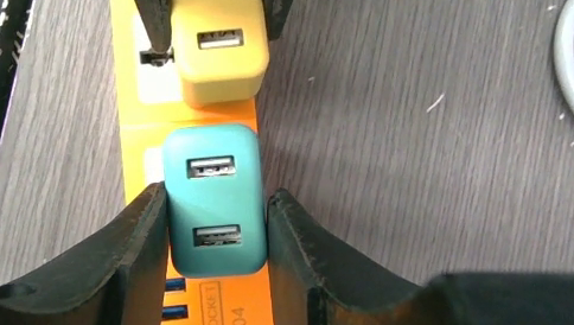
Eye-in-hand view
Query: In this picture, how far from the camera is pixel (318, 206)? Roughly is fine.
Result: About 21 cm from the camera.
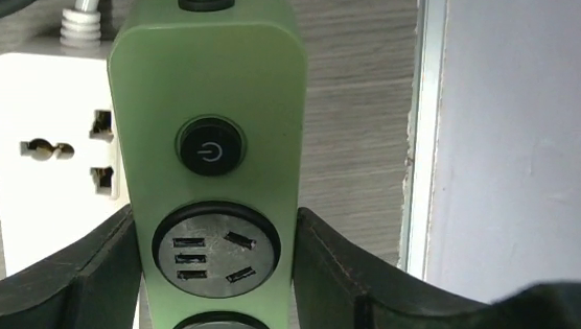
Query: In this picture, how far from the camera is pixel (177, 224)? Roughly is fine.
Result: About 12 cm from the camera.
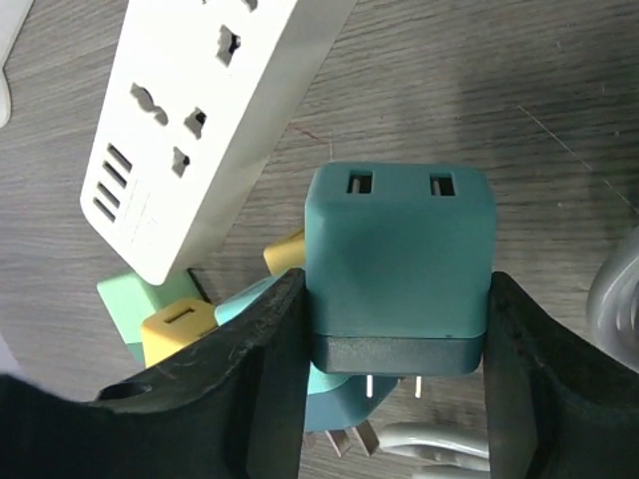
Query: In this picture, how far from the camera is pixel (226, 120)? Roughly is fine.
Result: About 17 cm from the camera.
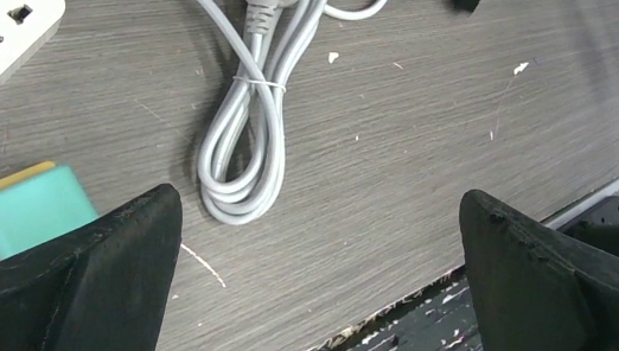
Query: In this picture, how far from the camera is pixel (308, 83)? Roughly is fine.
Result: About 36 cm from the camera.
